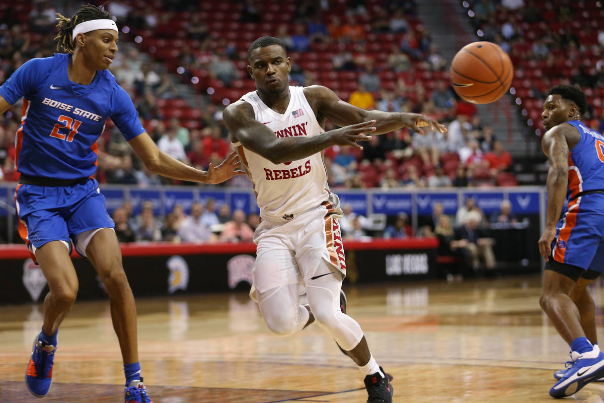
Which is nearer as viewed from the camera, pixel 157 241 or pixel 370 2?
pixel 157 241

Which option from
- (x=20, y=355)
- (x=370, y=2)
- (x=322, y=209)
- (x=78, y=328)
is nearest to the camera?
(x=322, y=209)

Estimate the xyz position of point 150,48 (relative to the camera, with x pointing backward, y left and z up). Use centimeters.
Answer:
(-2112, 393, 396)

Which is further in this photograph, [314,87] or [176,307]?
[176,307]

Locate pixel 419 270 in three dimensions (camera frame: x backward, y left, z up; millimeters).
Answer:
(-17500, -2524, -1475)

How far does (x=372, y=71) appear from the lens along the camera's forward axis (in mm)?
22703

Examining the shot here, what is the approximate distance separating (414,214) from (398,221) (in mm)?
639

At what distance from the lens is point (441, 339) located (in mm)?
8156

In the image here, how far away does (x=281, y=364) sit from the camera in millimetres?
6844

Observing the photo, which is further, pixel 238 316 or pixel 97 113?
pixel 238 316

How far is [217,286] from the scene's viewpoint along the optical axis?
14.7 meters

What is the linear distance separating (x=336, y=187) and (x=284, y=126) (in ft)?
41.4

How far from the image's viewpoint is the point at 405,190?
17781mm

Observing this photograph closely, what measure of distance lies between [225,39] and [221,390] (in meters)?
17.8

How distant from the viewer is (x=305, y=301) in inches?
212

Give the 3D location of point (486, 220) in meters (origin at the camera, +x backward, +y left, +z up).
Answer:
(-18.75, -4.24, -0.45)

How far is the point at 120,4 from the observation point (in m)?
21.4

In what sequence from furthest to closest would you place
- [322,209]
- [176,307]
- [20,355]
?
[176,307] > [20,355] > [322,209]

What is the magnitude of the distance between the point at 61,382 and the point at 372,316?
526 centimetres

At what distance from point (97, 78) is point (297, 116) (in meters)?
1.32

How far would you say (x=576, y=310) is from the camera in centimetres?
563

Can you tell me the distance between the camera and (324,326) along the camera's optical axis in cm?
490

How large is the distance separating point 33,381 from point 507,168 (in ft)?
55.0
